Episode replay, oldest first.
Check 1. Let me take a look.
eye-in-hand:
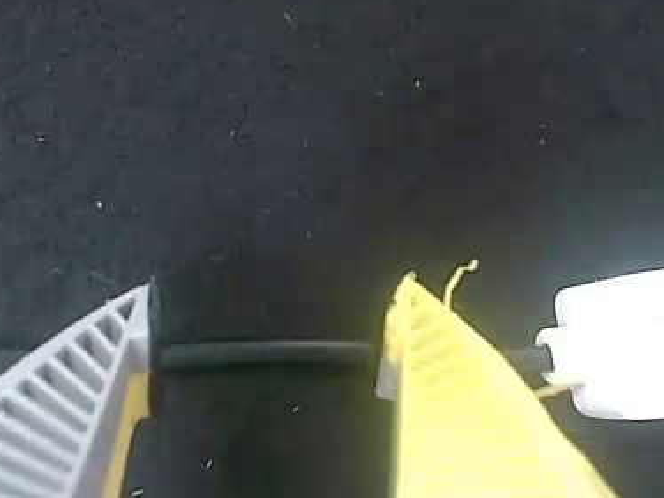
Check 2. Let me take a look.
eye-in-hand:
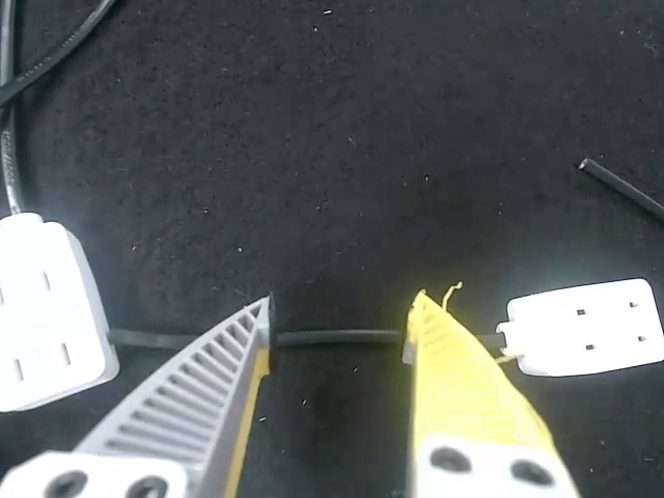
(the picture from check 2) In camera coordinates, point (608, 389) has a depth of 18.0 cm.
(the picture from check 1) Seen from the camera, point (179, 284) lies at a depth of 17.0 cm.
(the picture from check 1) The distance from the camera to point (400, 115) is 19.4 cm.
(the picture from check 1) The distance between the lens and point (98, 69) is 17.7 cm.
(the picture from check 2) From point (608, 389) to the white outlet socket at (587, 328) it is 3.5 cm.
